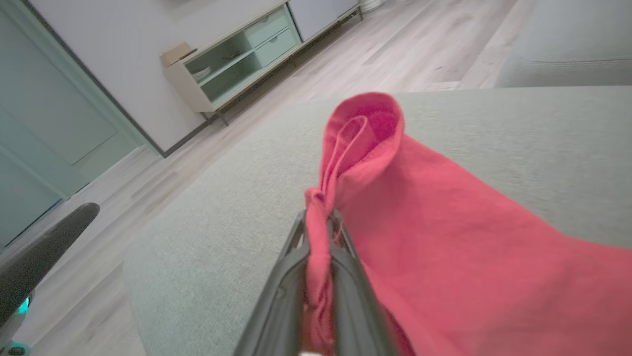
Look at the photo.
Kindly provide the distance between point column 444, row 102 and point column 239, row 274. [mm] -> About 315 millimeters apart.
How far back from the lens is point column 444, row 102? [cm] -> About 31.8 centimeters from the camera.
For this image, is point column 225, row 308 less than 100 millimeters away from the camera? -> No.
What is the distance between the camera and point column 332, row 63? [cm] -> Around 199.6 centimeters.
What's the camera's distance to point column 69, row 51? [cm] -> The depth is 152.8 centimeters.
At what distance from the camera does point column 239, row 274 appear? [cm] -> Approximately 24.1 centimeters.
